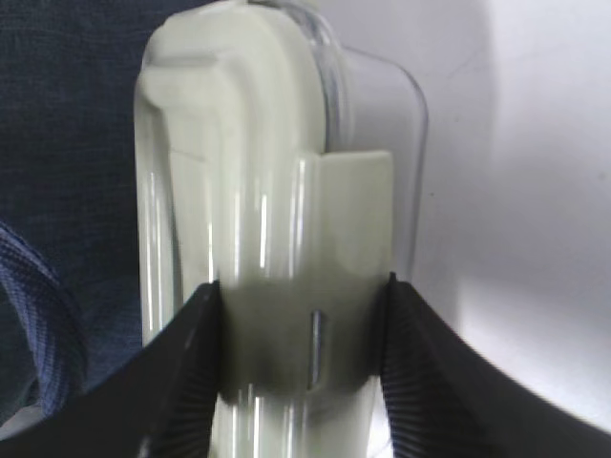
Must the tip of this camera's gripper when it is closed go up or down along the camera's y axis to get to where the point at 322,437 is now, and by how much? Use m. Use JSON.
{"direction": "down", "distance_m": 0.026}

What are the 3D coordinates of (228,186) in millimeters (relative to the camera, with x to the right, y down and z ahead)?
(-18, -6, 104)

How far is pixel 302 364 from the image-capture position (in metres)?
0.102

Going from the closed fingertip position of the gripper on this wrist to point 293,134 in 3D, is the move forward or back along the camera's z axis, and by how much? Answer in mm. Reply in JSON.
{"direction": "back", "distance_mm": 28}

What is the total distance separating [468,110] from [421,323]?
0.064 m

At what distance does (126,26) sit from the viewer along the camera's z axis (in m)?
0.192

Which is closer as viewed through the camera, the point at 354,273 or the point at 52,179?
the point at 354,273

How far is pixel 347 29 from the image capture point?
15.9cm

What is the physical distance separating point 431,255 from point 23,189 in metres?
0.148

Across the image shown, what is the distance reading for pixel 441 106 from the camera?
0.436ft

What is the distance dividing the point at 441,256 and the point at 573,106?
0.178 feet

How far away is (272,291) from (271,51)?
0.051m

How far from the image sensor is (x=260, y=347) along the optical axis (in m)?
0.104

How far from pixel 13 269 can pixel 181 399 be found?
82 mm

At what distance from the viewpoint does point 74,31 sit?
7.20 inches

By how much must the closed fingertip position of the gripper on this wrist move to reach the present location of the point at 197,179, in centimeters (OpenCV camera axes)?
(-2.8, -3.4, 0.2)

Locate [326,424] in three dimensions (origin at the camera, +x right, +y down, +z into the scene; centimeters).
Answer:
(0.4, 4.8, 10.7)

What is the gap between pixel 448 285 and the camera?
0.458 feet

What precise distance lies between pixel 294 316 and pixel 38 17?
0.154m

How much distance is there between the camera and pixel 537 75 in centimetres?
11.1

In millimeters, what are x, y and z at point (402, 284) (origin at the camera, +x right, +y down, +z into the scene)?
(22, 17, 109)

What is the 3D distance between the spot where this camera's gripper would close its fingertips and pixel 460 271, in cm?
4.8

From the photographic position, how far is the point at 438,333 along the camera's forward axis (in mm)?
89
